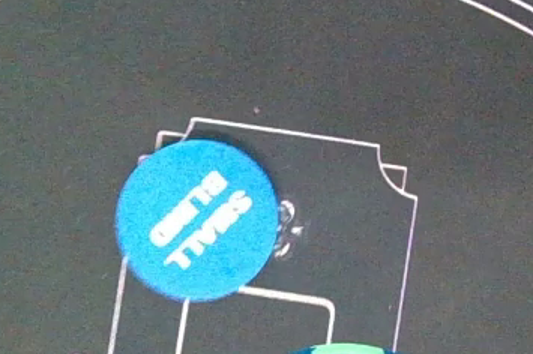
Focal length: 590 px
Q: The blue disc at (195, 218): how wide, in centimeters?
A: 5.0 cm, roughly.
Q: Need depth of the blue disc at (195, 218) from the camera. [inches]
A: Around 7.0 in.
